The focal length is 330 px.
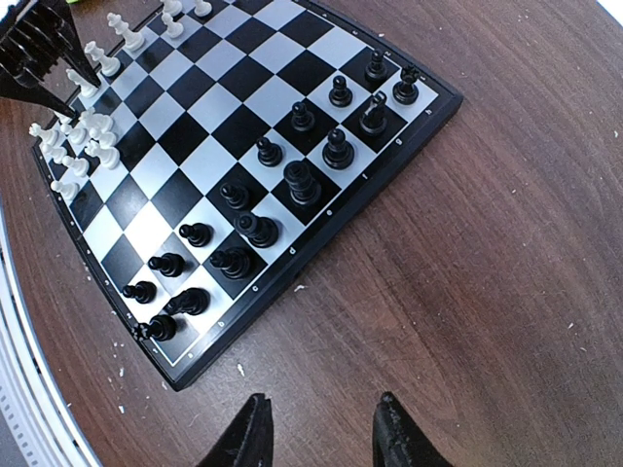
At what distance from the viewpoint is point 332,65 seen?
0.702 ft

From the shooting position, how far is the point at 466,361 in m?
0.188

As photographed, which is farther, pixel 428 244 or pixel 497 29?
pixel 497 29

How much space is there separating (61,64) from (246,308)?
37.3cm

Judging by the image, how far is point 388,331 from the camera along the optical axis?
197 millimetres

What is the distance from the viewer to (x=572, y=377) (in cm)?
17.4

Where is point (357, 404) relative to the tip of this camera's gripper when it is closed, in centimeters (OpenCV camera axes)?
(2.5, 5.6, 9.9)

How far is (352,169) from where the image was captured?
0.199m

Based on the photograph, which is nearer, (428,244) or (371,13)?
(428,244)

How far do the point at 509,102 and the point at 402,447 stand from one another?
9.77 inches

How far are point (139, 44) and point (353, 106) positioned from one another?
0.683ft

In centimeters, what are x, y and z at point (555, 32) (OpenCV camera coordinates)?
(22.9, -19.1, 21.9)

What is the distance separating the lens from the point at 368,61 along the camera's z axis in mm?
212

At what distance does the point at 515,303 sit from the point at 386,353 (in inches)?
3.67

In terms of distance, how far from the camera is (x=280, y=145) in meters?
0.207

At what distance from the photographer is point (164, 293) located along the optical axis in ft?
0.657

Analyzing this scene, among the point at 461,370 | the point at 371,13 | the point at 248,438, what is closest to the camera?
the point at 248,438

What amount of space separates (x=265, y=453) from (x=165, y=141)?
212 millimetres

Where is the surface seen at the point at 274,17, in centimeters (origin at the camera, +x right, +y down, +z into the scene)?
(-3.4, -17.3, 22.8)

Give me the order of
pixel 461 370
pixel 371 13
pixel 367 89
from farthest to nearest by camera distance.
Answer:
pixel 371 13 > pixel 367 89 > pixel 461 370

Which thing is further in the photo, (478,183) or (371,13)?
(371,13)

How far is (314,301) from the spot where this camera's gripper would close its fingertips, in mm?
114

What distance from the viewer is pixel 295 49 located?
220 millimetres

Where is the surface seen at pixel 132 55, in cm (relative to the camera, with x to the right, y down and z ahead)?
(-16.8, -16.0, 24.1)

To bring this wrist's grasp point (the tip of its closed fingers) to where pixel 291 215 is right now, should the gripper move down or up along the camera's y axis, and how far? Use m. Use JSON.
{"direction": "up", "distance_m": 0.064}

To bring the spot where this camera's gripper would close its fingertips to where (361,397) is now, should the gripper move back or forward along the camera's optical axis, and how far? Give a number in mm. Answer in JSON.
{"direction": "forward", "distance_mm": 100}

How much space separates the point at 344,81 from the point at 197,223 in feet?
0.416
